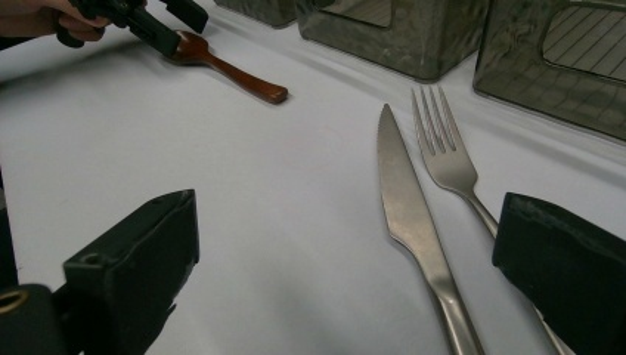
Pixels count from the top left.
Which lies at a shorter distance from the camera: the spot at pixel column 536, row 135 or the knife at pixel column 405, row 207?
The knife at pixel column 405, row 207.

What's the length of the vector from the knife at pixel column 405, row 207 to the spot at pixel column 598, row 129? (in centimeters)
12.0 centimeters.

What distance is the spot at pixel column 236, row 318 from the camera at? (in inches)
5.2 inches.

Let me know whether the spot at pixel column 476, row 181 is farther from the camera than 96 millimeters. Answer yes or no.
Yes.

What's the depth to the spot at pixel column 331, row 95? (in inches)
9.0 inches.

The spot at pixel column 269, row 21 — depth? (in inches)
13.0 inches.

